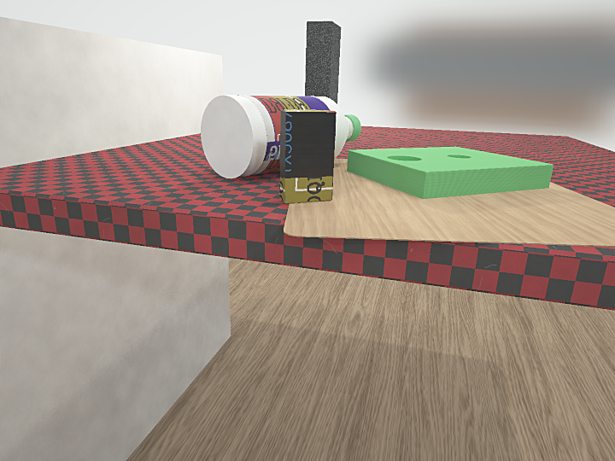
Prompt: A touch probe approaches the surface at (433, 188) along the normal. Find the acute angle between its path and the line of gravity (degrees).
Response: 90 deg.

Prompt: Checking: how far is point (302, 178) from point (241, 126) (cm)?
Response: 9 centimetres.

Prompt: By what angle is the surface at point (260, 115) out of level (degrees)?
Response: 55 deg.

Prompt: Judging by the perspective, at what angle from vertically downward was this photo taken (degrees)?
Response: 72 deg.

